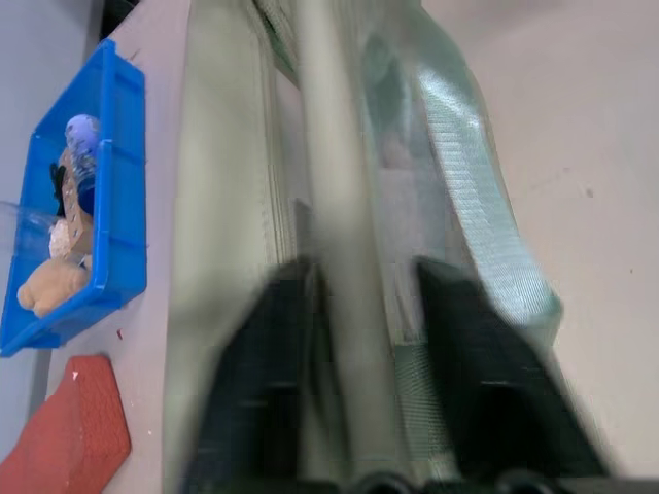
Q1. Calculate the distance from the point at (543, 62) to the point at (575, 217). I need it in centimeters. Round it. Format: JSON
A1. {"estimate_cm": 9}

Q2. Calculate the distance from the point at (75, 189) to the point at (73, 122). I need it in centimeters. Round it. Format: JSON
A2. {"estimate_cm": 10}

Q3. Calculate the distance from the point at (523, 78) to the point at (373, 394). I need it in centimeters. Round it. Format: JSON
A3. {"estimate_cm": 21}

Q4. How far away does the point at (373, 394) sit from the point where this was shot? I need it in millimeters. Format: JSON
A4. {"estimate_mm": 83}

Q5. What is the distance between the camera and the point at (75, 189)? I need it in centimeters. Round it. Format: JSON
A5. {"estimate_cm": 52}

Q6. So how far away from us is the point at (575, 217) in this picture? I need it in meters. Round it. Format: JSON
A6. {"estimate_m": 0.19}

